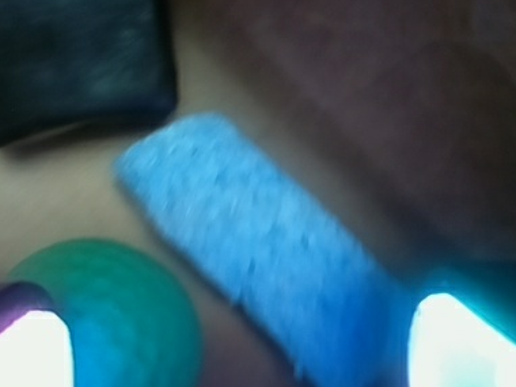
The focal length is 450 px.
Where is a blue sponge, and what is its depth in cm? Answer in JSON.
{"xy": [215, 196], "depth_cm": 10.5}
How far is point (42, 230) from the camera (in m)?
0.102
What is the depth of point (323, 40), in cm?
11.1
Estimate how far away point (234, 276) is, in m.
0.102
